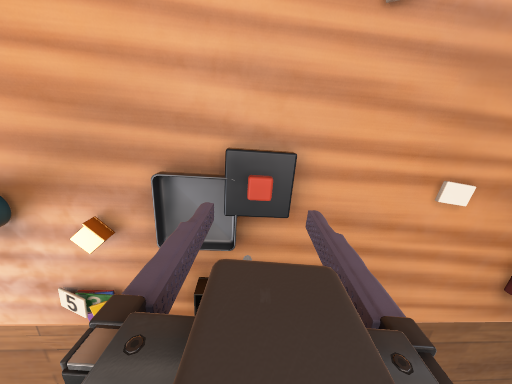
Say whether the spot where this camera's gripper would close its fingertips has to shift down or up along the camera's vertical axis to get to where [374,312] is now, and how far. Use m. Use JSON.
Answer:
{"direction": "down", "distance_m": 0.026}

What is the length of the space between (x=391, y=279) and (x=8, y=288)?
0.69 m

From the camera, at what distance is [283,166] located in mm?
268

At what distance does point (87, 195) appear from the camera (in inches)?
11.20

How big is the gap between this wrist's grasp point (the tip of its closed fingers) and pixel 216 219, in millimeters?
157

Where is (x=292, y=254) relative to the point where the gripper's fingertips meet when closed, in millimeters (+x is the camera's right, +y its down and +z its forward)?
(61, 91, 173)

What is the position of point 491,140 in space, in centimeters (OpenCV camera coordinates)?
(36.8, -8.0, 29.9)

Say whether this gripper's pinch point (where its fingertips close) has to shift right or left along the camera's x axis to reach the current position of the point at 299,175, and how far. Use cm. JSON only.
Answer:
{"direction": "right", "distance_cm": 6.3}

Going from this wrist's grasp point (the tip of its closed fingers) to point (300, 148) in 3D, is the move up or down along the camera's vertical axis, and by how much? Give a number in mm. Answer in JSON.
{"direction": "up", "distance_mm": 85}

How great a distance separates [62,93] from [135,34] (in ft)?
0.39

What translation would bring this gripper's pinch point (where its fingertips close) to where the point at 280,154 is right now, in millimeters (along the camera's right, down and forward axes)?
(30, -72, 95)

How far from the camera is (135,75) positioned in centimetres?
24.2

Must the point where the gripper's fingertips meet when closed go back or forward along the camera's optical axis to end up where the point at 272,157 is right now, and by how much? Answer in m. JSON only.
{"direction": "forward", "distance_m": 0.096}

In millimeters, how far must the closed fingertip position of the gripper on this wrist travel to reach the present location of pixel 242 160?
116

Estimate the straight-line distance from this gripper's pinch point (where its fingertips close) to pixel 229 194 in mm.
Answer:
117

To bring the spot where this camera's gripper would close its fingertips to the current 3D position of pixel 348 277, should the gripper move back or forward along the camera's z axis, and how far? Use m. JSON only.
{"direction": "back", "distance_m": 0.076}

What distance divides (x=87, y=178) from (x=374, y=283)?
35.8cm

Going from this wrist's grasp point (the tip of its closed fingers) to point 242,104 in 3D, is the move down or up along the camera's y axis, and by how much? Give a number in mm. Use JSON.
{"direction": "up", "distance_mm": 139}

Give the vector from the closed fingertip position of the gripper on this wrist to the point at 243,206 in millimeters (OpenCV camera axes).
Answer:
(-22, 1, 115)

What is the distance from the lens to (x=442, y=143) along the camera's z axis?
0.29m
